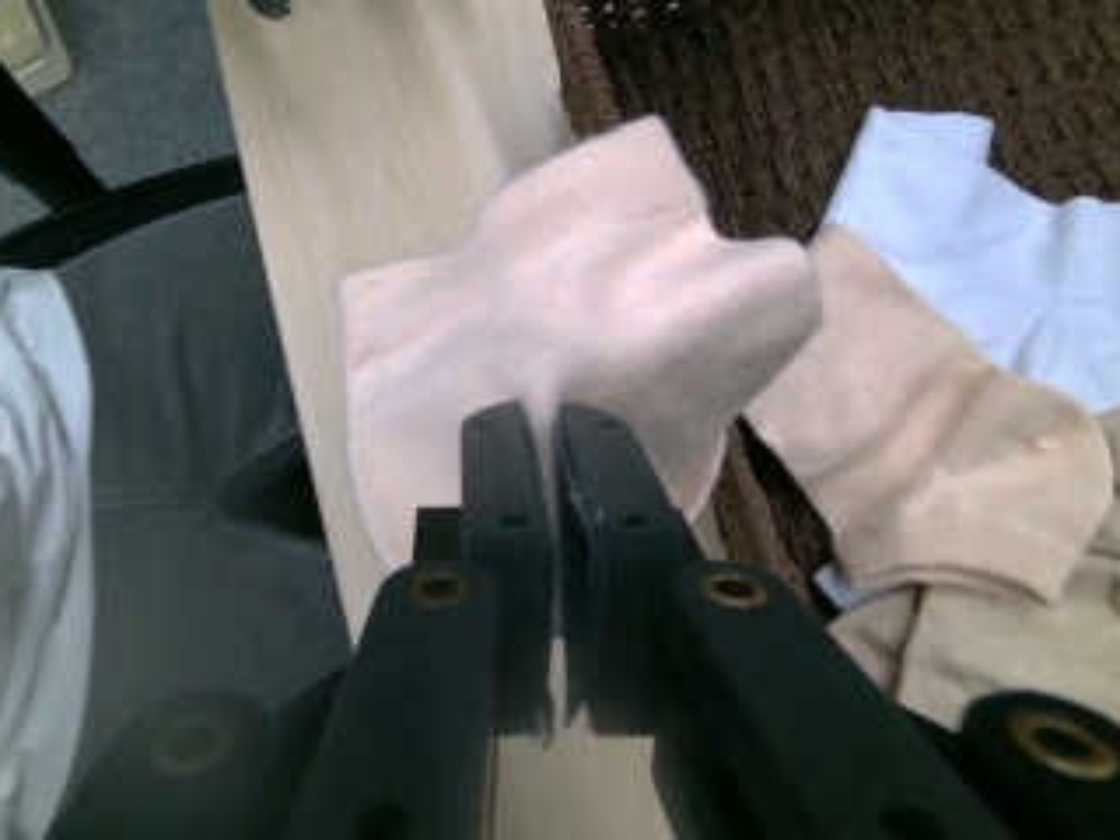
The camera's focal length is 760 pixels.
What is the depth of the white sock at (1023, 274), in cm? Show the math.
Real span ≈ 6.4 cm
Edge pixels: (984, 350), (1061, 204)
Span in pixels = √((1061 - 984)² + (350 - 204)²) = 165 px
Distance from the camera = focal length × real span / span in pixels = 760 × 6.4 / 165 = 29.5 cm
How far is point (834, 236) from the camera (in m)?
0.277
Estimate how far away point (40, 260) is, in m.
0.605
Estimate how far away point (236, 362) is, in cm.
46.5
